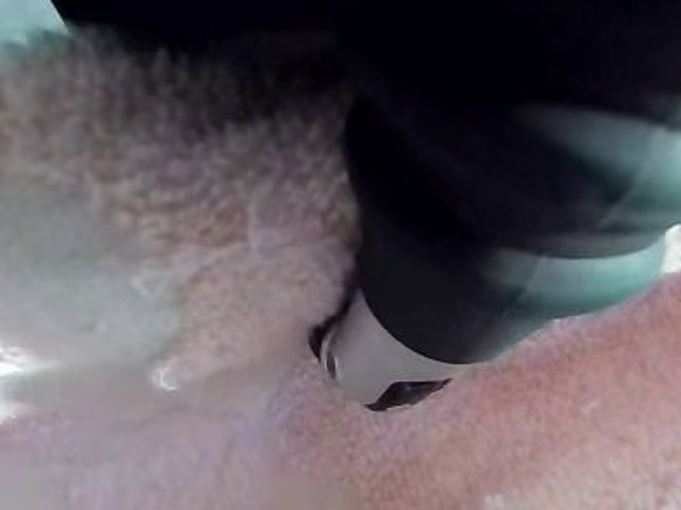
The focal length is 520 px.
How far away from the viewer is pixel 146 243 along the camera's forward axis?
0.085m

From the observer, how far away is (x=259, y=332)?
0.303 ft

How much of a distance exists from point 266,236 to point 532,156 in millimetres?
42

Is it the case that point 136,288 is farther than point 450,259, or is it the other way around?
point 136,288

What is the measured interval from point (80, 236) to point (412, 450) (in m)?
0.072

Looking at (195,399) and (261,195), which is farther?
(195,399)

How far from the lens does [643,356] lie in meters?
0.100

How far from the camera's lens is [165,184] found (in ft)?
0.263

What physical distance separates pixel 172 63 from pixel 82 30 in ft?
0.036

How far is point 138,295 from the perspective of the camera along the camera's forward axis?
8.8 cm

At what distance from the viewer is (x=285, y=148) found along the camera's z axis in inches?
3.04

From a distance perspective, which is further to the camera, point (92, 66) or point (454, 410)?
point (454, 410)

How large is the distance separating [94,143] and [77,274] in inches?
0.83

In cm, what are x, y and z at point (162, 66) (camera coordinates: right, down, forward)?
(-2.4, -2.5, 7.3)

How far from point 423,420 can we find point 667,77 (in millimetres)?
74

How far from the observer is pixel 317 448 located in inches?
4.16

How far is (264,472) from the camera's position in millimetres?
105

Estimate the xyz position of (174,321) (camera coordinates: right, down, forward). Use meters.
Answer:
(-0.029, 0.012, 0.091)

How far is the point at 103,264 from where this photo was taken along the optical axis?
86mm

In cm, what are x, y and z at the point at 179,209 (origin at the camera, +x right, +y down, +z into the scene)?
(-2.4, -0.7, 8.2)

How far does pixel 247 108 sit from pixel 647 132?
5.3 cm
